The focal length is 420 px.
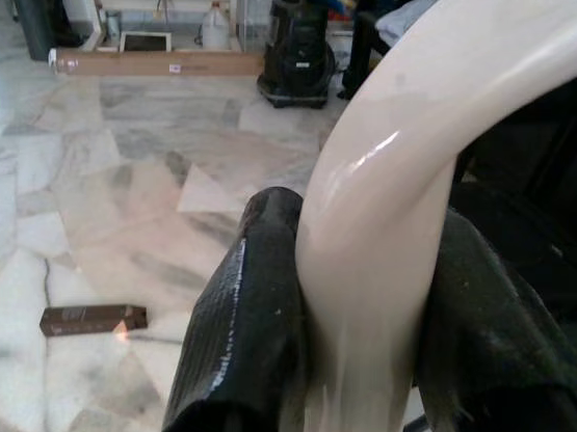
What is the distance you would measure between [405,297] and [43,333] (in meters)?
0.970

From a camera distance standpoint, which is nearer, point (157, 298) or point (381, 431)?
point (381, 431)

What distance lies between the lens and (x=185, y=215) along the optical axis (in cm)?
116.3

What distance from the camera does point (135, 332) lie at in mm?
867

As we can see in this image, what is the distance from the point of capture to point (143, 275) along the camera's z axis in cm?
98.4

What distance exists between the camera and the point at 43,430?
72.2 centimetres

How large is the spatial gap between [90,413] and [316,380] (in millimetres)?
830

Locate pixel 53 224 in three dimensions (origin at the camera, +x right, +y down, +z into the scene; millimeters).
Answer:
(-618, 23, 1091)

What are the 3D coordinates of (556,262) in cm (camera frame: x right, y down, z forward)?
(55.3, 9.5, 86.2)

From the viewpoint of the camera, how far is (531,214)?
3.135 feet

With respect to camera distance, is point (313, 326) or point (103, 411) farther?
point (103, 411)

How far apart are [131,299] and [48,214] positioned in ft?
1.334

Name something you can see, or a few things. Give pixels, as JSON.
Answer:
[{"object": "long cardboard box", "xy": [152, 63]}]

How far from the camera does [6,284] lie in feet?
3.060

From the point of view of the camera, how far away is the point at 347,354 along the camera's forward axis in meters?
0.065

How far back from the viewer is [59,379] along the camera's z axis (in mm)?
786

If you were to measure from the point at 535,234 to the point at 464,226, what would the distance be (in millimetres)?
988

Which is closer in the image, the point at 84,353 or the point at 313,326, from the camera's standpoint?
the point at 313,326
